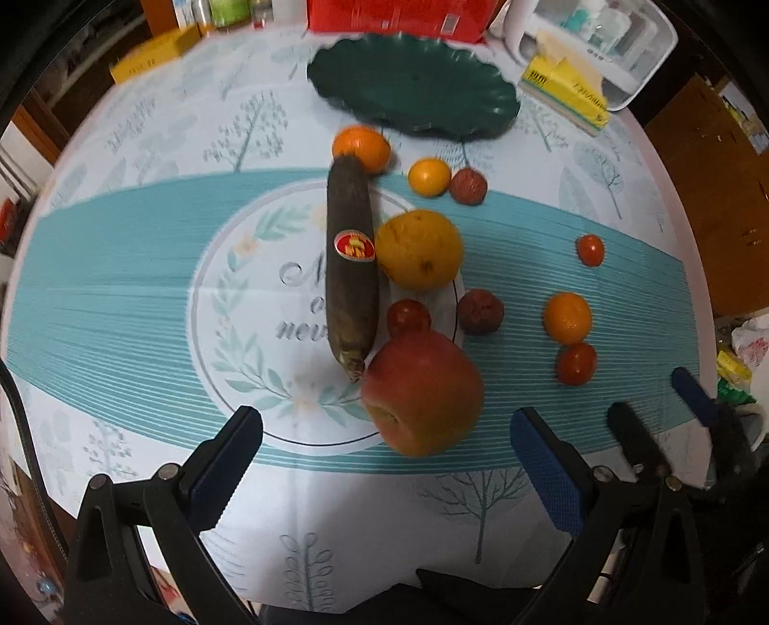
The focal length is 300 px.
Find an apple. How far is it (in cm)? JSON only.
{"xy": [420, 391], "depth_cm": 13.9}
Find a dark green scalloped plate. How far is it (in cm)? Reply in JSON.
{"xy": [407, 83], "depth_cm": 24.6}
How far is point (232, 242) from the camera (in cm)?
19.2
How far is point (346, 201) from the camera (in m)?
0.17
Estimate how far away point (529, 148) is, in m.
0.26
